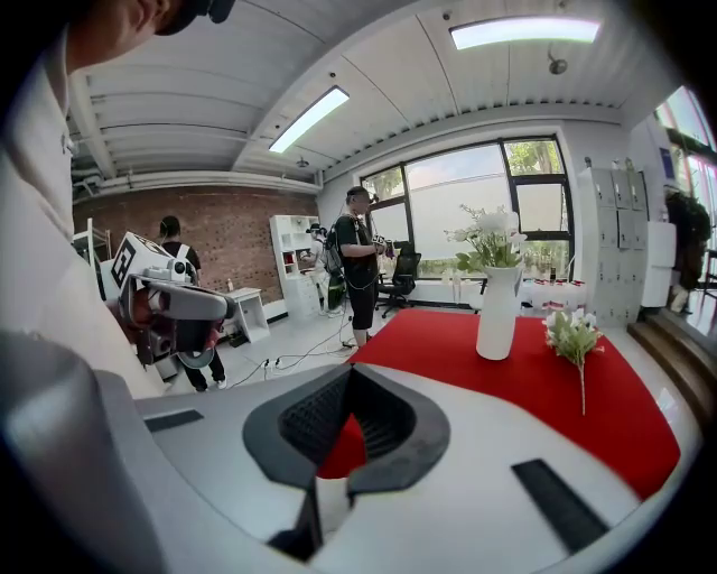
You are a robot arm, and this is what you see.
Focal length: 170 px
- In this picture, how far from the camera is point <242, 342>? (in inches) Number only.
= 89.9
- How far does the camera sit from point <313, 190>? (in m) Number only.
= 3.423
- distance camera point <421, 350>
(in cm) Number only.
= 46.8
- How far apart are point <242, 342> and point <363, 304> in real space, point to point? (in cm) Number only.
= 212.5
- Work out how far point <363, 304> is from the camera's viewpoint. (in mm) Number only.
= 1476
